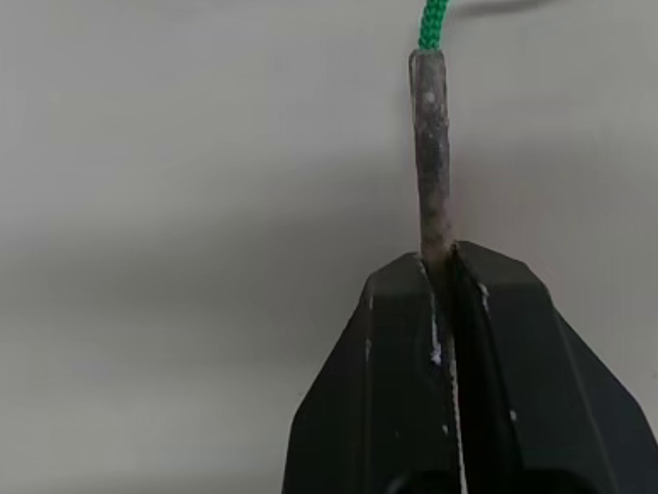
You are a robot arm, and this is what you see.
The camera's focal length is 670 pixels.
Prompt: Estimate how far from the lens the surface at <562, 19> is.
A: 7.0 centimetres
B: 3.0 centimetres
C: 10.6 centimetres
D: 4.6 centimetres
Response: C

Prompt: Depth to the surface at <265, 284>, please.
A: 10.2 centimetres
B: 19.2 centimetres
Response: A

Prompt: How far is the surface at <204, 270> from where the picture was taken?
A: 4.6 centimetres
B: 10.3 centimetres
C: 6.9 centimetres
D: 3.1 centimetres
Response: B

Prompt: Find out if the surface at <443, 68> is farther than 7 centimetres from the camera
A: No
B: Yes
Response: B

Prompt: Length of the straight line joining the surface at <204, 223> and the surface at <204, 270>, in cm?
Response: 0.7 centimetres

Prompt: Find the depth of the surface at <211, 272>.
A: 20.3 centimetres
B: 10.3 centimetres
Response: B

Prompt: What distance separates the surface at <204, 223> from the camera?
A: 10.4 centimetres
B: 6.3 centimetres
Response: A

